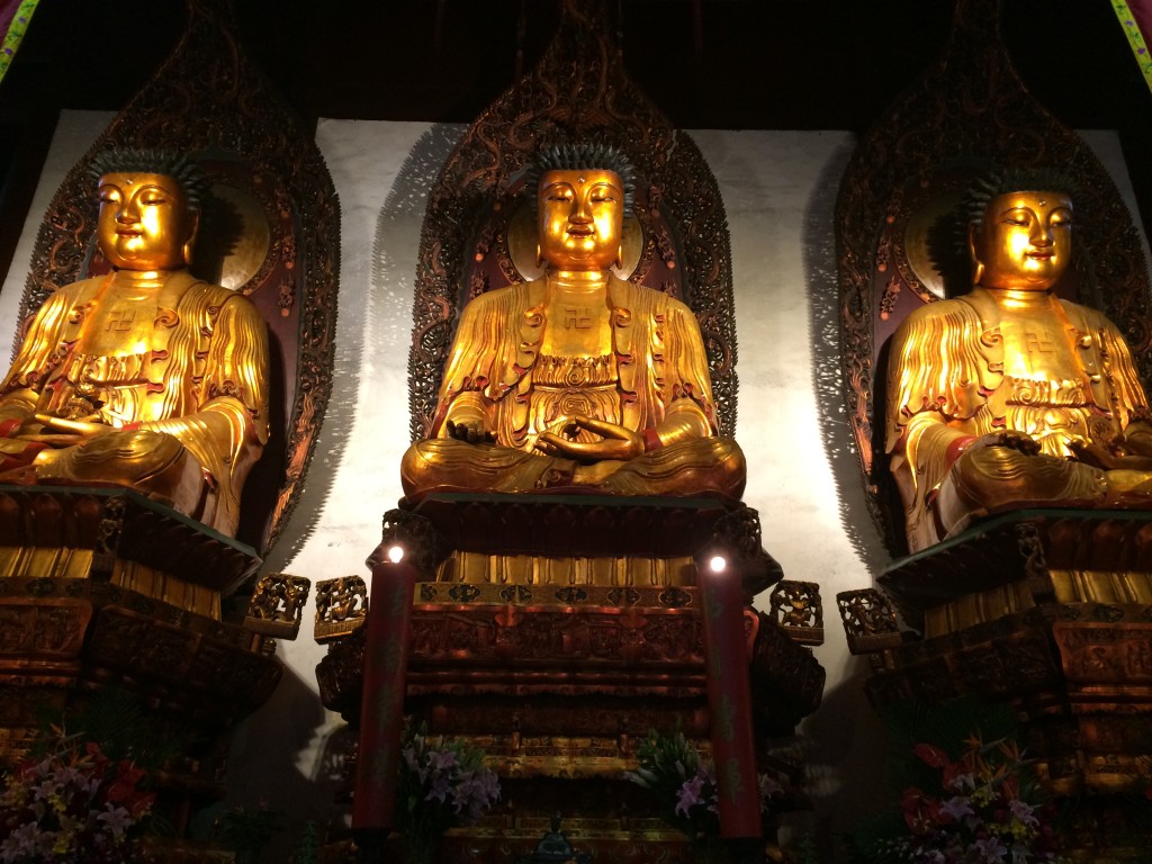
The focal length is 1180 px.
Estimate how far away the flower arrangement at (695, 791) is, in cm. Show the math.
Opposite edges: (640, 743), (776, 810)
Physical size ≈ 30.3 cm
Size in pixels = √((776 − 640)² + (810 − 743)²) = 152 px
Distance = focal length × physical size / size in pixels = 1180 × 30.3 / 152 = 235.2 cm
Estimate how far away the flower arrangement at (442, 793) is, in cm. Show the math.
Opposite edges: (419, 723), (419, 863)
Physical size ≈ 27.1 cm
Size in pixels = 863 − 723 = 140 px
Distance = focal length × physical size / size in pixels = 1180 × 27.1 / 140 = 228.4 cm
